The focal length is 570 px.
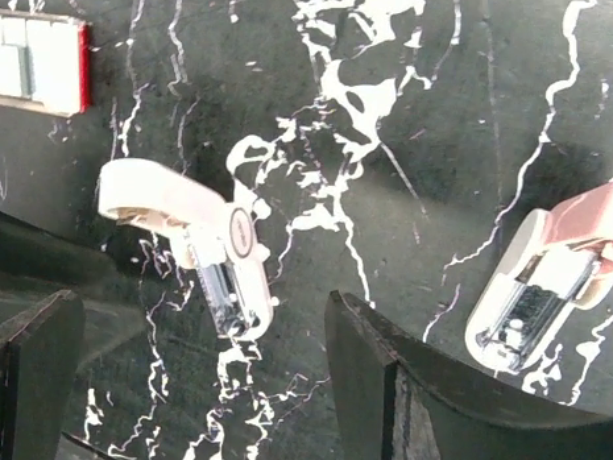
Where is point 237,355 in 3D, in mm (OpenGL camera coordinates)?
(-34, -60, -274)

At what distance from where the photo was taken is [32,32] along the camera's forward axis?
233mm

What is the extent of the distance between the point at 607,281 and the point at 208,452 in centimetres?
21.1

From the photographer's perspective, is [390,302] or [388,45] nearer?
[388,45]

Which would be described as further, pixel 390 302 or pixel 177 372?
pixel 177 372

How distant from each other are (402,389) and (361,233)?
0.149 m

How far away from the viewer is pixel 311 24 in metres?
0.210

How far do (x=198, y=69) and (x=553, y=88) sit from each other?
0.128 metres

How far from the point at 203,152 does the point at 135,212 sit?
61 mm

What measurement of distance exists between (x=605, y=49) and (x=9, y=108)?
244 millimetres

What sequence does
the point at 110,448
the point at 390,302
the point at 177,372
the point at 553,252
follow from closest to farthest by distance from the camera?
the point at 553,252 < the point at 390,302 < the point at 177,372 < the point at 110,448

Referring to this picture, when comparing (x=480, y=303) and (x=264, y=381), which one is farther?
(x=264, y=381)

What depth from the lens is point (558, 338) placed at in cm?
22.8

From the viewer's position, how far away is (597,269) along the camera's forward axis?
19.0cm

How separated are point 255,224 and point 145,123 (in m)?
0.065

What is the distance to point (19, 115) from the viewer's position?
0.259 m

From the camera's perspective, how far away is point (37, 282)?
212 millimetres

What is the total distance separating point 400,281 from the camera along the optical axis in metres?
0.237

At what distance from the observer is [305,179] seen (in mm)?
233

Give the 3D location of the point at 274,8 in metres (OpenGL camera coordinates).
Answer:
(-0.012, 0.082, -0.211)

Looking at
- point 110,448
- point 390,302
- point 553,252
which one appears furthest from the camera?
point 110,448

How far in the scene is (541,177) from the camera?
0.209m

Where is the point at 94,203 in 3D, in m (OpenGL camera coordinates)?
(-0.102, 0.013, -0.265)
